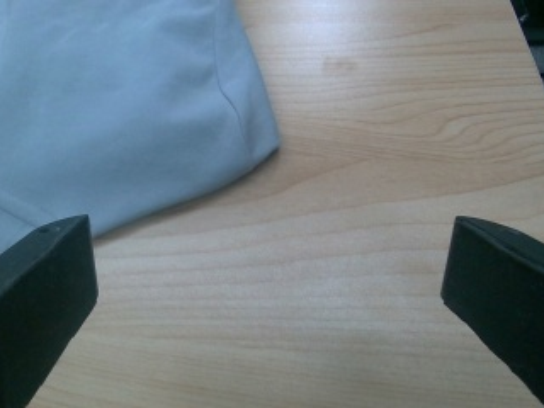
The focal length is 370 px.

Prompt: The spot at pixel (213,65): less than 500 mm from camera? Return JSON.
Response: {"value": true}

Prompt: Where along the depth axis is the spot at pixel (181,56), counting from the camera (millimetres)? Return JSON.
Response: {"value_mm": 181}

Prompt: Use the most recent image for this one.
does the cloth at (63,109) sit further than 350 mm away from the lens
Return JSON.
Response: {"value": false}

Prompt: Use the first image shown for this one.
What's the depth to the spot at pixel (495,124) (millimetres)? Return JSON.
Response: {"value_mm": 184}

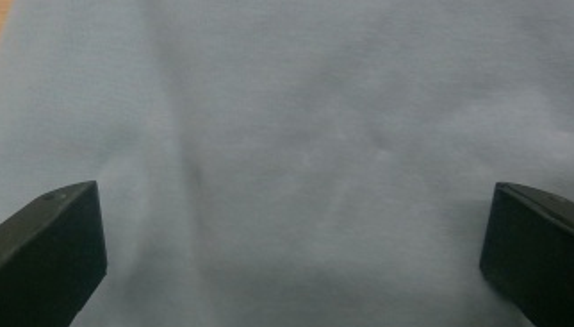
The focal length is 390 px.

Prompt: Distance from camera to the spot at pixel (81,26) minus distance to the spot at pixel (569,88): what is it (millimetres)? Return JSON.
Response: {"value_mm": 23}

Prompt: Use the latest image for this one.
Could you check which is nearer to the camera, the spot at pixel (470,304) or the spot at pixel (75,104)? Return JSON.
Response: {"value": "spot at pixel (470,304)"}

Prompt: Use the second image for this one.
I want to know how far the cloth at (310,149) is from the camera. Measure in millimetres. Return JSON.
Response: {"value_mm": 122}

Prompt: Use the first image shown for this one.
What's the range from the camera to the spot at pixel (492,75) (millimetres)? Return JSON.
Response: {"value_mm": 199}

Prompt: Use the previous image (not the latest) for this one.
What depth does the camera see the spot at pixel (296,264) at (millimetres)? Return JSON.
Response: {"value_mm": 151}

